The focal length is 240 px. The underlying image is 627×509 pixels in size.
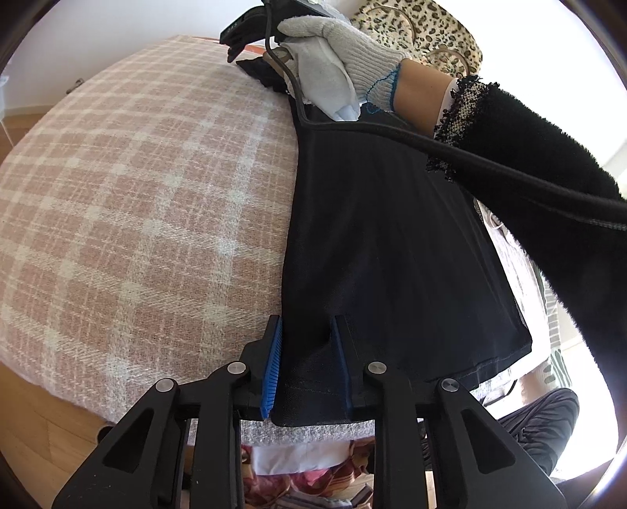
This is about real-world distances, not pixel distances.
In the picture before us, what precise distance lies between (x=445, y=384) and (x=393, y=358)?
0.287 ft

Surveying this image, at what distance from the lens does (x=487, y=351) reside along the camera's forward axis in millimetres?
200

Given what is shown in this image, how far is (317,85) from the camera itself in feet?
0.597

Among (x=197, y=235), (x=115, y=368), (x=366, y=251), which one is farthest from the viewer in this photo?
(x=366, y=251)

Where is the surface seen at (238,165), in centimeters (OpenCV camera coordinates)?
(-5.5, -7.4, 17.5)

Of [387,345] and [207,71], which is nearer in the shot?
[387,345]

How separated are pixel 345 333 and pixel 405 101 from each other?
0.185 m

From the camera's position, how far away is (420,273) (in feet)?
0.653

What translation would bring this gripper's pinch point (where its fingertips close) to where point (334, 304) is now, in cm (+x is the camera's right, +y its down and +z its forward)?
(1.6, -0.7, 1.4)

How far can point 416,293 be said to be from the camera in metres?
0.184

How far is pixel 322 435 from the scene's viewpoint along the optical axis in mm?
107

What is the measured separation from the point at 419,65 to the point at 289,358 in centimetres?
22.7

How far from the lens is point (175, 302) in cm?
11.0

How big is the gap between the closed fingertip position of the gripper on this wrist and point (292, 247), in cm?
4.9

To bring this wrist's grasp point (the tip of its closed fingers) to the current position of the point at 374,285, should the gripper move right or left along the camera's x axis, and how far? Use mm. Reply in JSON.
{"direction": "right", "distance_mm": 48}

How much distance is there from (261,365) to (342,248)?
107mm

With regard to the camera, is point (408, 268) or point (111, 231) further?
point (408, 268)

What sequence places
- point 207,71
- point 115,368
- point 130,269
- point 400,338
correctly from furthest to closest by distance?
point 207,71, point 400,338, point 130,269, point 115,368

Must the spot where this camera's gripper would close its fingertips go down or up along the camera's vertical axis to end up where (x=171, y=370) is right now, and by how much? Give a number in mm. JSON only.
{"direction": "down", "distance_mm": 20}

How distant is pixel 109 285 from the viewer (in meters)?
0.096

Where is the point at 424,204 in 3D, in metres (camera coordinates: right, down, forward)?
(0.142, -0.066, 0.265)

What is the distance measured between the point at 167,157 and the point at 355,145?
201mm

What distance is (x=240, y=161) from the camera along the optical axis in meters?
0.177

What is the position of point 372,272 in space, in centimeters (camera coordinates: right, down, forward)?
(4.7, 1.0, 17.2)

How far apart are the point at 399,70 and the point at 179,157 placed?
19.0 centimetres

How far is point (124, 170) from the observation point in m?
0.128

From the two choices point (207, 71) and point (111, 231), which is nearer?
point (111, 231)
